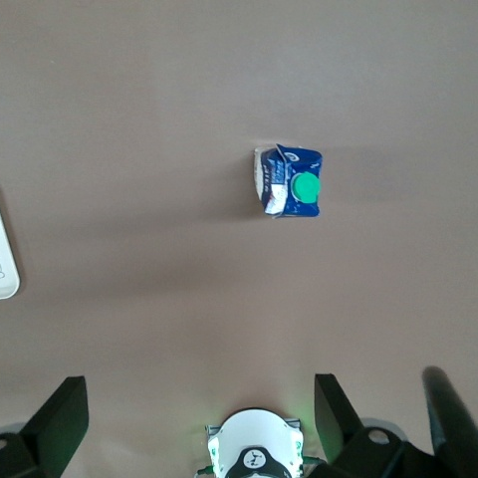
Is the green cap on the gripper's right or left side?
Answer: right
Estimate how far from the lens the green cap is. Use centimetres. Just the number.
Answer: 44.0
